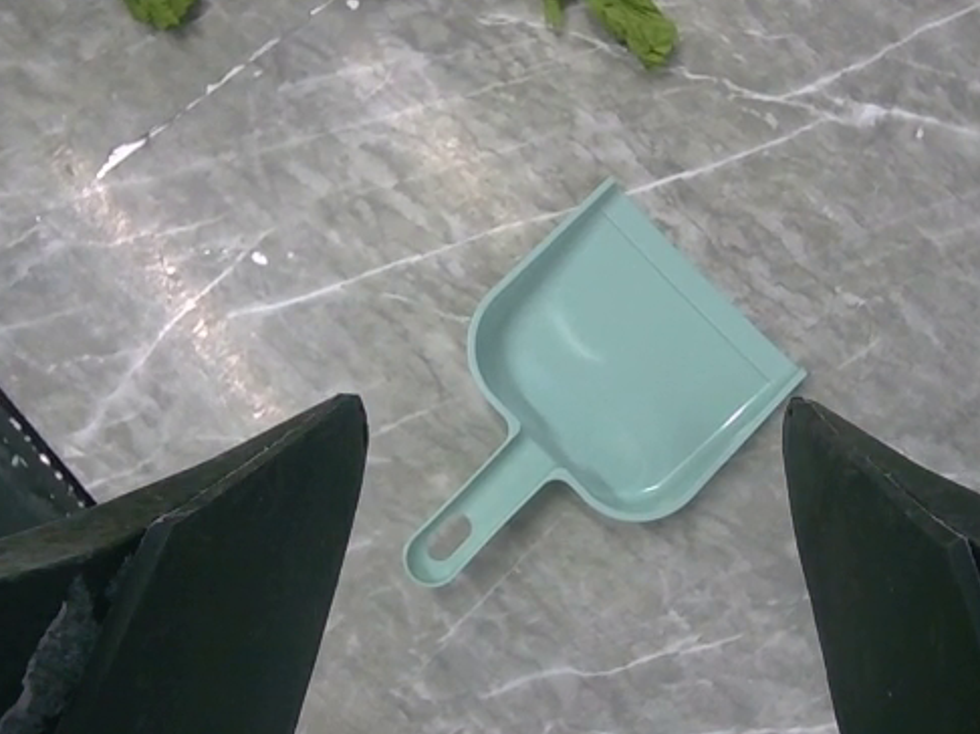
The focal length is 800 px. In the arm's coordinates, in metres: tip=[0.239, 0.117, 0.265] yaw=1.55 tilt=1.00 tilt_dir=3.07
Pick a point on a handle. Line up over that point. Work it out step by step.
Handle: at (515, 474)
Going straight down, the gripper lands at: (552, 419)
Error right in the picture ≈ -0.017 m
Error up in the picture ≈ -0.026 m
Picture right, in the arm's axes = (cos(yaw), sin(yaw)) = (cos(1.55), sin(1.55)) = (0.021, 1.000)
Picture up, in the arm's axes = (-sin(yaw), cos(yaw)) = (-1.000, 0.021)
Move = error right × picture right + error up × picture up = -0.017 × (0.021, 1.000) + (-0.026) × (-1.000, 0.021) = (0.026, -0.018) m
Target = tip + move = (0.239, 0.117) + (0.026, -0.018) = (0.265, 0.099) m
Length of the move = √(0.026² + (-0.018)²) = 0.032 m
Lined up before the move (within 0.02 m)? 0.032 ≥ 0.02, so no
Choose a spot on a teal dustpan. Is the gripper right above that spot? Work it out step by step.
Teal dustpan: at (628, 380)
Going straight down, the gripper lands at: (552, 419)
Error right in the picture ≈ 0.039 m
Error up in the picture ≈ 0.020 m
Picture right, in the arm's axes = (cos(yaw), sin(yaw)) = (cos(1.55), sin(1.55)) = (0.021, 1.000)
Picture up, in the arm's axes = (-sin(yaw), cos(yaw)) = (-1.000, 0.021)
Move = error right × picture right + error up × picture up = 0.039 × (0.021, 1.000) + 0.020 × (-1.000, 0.021) = (-0.019, 0.039) m
Target = tip + move = (0.239, 0.117) + (-0.019, 0.039) = (0.220, 0.156) m
Length of the move = √((-0.019)² + 0.039²) = 0.043 m
Lined up (within 0.02 m)? 0.043 ≥ 0.02, so no
